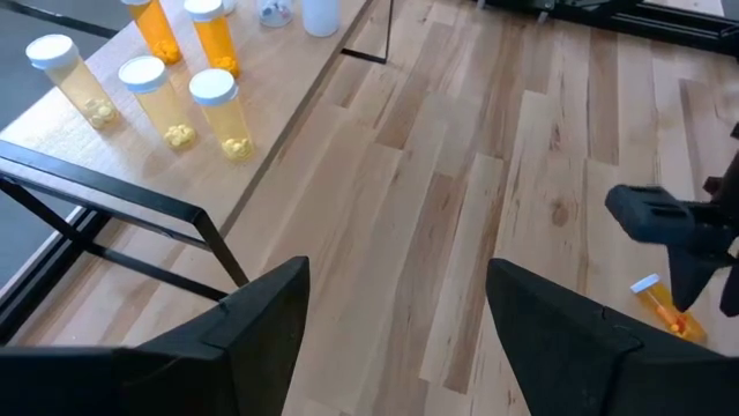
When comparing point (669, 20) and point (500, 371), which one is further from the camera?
point (669, 20)

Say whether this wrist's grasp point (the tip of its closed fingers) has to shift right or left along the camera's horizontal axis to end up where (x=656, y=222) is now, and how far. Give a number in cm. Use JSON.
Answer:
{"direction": "right", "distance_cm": 18.1}

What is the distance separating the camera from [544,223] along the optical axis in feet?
1.38

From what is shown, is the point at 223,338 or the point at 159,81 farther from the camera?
the point at 159,81

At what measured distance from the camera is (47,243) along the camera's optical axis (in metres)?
0.37

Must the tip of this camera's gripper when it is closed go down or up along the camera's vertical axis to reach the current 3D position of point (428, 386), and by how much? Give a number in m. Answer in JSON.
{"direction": "down", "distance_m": 0.135}

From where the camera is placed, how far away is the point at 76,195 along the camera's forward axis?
0.24 metres

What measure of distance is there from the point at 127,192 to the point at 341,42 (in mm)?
231

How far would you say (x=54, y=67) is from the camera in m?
0.23

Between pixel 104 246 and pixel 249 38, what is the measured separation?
0.856ft

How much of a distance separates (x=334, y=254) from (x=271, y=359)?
0.32 m

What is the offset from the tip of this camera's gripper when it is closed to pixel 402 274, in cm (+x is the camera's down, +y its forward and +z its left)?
(4.5, 27.3, -2.1)

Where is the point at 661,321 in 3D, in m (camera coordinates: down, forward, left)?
(0.109, 0.366, -0.286)

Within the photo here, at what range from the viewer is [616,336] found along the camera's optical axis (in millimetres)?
64

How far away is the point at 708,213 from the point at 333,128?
38.0cm

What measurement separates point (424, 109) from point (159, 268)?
0.37 m

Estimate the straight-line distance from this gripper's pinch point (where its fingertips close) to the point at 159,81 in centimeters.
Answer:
20.8

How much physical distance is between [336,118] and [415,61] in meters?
0.17

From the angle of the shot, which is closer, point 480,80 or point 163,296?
point 163,296

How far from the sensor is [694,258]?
24.6cm

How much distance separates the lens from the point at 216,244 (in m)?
0.23

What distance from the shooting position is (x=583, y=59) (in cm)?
58.0

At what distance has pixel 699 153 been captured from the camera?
1.592 ft

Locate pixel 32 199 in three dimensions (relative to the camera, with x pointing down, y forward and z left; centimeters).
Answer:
(-1.0, 30.1, 27.6)

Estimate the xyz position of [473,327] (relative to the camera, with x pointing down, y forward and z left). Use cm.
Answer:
(11.1, 35.7, -9.8)

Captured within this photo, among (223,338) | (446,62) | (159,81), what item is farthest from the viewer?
(446,62)

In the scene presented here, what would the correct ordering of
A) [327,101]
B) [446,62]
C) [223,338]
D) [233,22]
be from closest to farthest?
[223,338], [233,22], [327,101], [446,62]
